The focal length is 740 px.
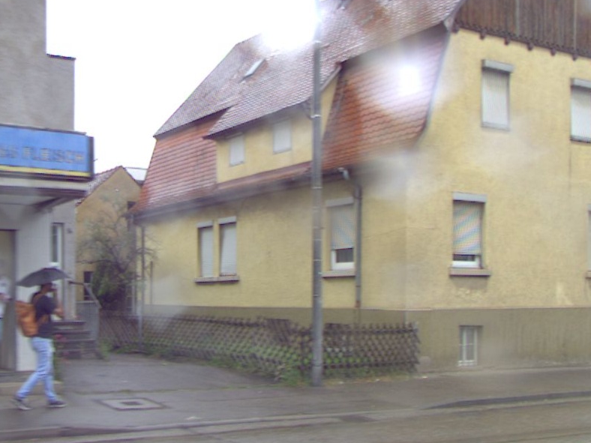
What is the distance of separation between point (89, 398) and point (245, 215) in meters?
10.9

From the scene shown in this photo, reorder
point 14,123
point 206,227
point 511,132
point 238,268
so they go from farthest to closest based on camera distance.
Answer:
1. point 206,227
2. point 238,268
3. point 511,132
4. point 14,123

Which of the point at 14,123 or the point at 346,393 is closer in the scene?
the point at 14,123

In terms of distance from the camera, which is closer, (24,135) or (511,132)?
(24,135)

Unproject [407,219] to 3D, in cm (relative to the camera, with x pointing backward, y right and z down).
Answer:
(-1654, 227, -1)

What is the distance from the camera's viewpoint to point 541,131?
19665 millimetres

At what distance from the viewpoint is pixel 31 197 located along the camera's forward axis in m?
10.9

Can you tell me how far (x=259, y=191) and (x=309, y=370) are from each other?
736 centimetres

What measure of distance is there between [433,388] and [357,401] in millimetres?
2153

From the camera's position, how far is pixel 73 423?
8351 mm

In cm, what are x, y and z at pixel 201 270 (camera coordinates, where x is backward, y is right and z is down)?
(-2210, -280, 140)

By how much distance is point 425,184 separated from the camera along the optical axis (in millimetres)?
16961

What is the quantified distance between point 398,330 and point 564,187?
21.8ft

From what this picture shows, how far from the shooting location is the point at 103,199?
26.4 meters

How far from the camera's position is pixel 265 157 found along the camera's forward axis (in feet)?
65.7

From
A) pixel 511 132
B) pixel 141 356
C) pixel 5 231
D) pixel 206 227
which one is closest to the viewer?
pixel 5 231

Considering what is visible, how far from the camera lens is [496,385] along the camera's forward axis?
13922 millimetres

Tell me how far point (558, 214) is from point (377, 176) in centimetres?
535

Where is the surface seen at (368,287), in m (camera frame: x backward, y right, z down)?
(-17.08, 1.56, 1.44)

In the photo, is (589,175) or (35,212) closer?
(35,212)

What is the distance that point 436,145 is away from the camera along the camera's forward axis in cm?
1726

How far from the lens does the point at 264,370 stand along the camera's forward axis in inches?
563

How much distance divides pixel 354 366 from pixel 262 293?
5539 millimetres
